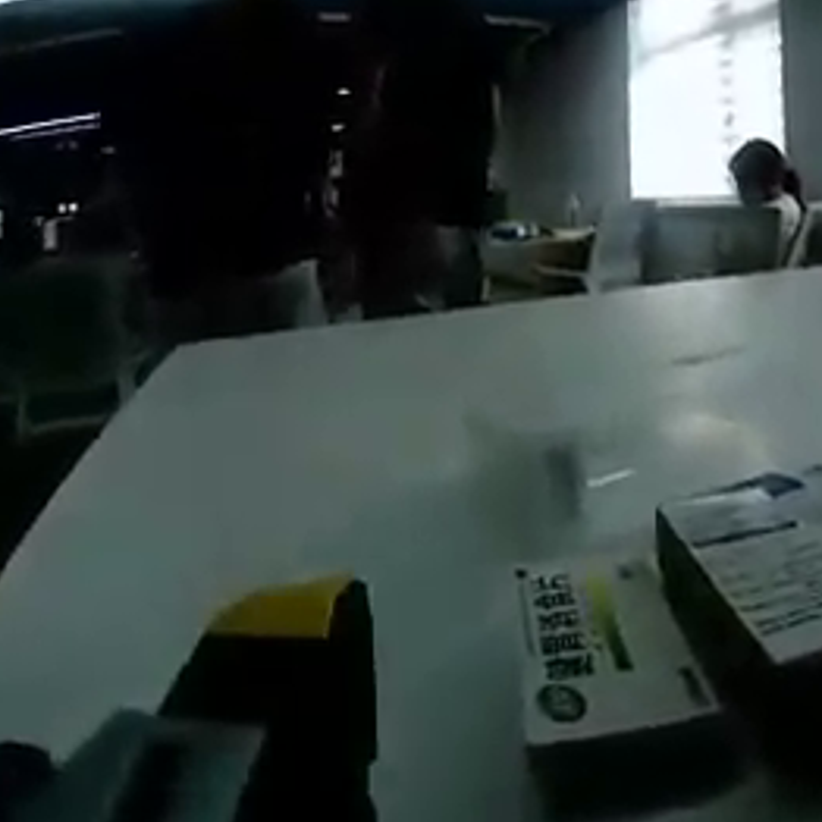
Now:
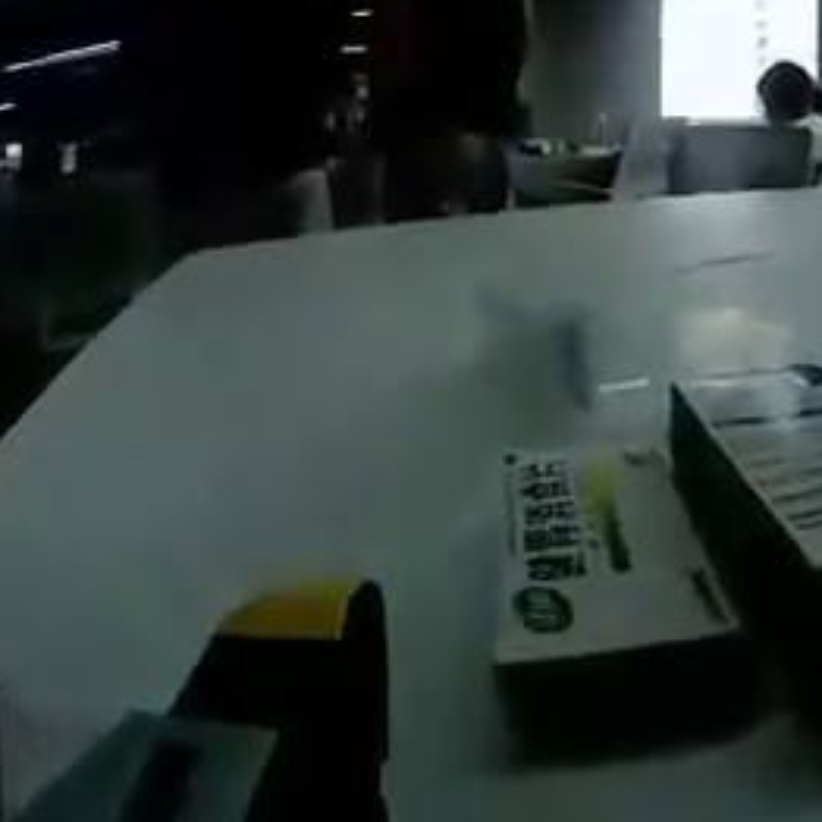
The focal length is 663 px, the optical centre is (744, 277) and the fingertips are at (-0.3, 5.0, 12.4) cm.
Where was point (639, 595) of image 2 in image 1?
[639, 689]
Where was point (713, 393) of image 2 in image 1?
[691, 514]
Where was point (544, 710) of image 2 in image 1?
[567, 777]
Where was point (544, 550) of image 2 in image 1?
[558, 653]
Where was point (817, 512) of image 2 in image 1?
[778, 619]
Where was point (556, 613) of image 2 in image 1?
[573, 705]
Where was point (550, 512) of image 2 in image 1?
[559, 621]
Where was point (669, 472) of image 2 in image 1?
[658, 583]
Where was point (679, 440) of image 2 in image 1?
[665, 557]
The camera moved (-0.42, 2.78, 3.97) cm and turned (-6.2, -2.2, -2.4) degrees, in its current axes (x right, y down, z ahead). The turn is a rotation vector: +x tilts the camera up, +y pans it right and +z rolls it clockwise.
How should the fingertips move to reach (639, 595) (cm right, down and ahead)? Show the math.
Same point in image 1: (639, 689)
Lens distortion: too large to triangulate
Estimated depth: about 15.8 cm
Right of the camera: about -2.8 cm
Down from the camera: about 8.3 cm
Offset = (right, down, depth) - fingertips = (-2.8, 8.3, 15.8) - (-0.3, 5.0, 12.4) = (-2.5, 3.3, 3.4) cm
Would closing now pinch that exact spot? no
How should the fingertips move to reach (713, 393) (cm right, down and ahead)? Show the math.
Same point in image 1: (691, 514)
Lens distortion: too large to triangulate
Estimated depth: about 24.0 cm
Right of the camera = (x - centre x) * depth / focal length = (713 - 744) * 24.0 / 663 = -1.1 cm
Down from the camera = (y - centre y) * depth / focal length = (393 - 277) * 24.0 / 663 = 4.2 cm
Offset = (right, down, depth) - fingertips = (-1.1, 4.2, 24.0) - (-0.3, 5.0, 12.4) = (-0.8, -0.8, 11.6) cm
Would closing now pinch that exact spot? no
